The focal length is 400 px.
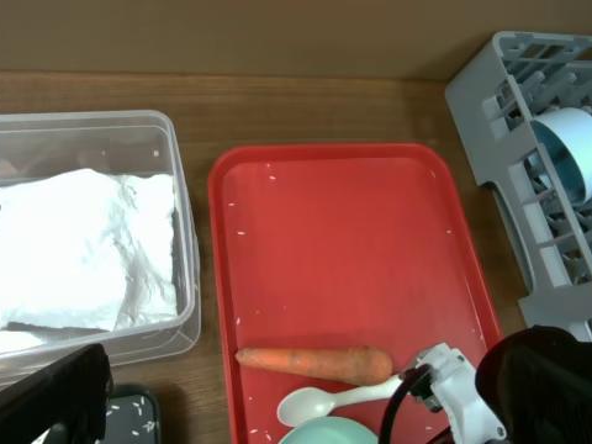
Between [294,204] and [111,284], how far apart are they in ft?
0.675

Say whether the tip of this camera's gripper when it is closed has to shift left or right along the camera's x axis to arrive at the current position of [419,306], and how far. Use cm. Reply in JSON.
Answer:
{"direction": "right", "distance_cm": 13.6}

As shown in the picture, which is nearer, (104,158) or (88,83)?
(104,158)

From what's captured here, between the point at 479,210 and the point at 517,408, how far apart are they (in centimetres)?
46.4

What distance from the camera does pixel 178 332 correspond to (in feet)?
1.229

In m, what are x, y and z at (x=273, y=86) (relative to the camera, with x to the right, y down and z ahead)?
(-0.029, -0.172, 0.512)

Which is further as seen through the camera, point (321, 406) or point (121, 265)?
point (321, 406)

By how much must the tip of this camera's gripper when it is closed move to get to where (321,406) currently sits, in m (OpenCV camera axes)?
(0.022, 0.138, 0.275)

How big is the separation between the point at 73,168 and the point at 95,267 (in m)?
0.112

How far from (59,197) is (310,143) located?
0.897 feet

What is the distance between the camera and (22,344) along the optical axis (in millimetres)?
345

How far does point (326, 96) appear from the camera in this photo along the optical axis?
0.524 m

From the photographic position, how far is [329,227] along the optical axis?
0.453 metres

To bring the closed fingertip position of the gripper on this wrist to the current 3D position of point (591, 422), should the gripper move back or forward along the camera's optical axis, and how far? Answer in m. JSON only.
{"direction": "back", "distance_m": 0.031}

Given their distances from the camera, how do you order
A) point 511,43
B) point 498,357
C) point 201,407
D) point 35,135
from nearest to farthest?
point 498,357 → point 35,135 → point 201,407 → point 511,43

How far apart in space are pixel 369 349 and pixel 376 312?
2.24 inches

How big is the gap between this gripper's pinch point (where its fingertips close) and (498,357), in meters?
0.169

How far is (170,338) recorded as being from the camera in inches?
14.75

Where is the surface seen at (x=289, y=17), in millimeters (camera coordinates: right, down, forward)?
(-7, -221, 433)

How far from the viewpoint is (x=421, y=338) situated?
1.398 ft

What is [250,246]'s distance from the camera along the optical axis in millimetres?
427

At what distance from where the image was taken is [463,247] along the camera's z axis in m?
0.473

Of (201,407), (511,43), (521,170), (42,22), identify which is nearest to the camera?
(201,407)

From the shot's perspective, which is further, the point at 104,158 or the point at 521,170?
the point at 521,170

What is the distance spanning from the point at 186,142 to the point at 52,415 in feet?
1.349

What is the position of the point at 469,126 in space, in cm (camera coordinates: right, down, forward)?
(23.3, -12.8, 52.9)

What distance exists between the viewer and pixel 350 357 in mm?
371
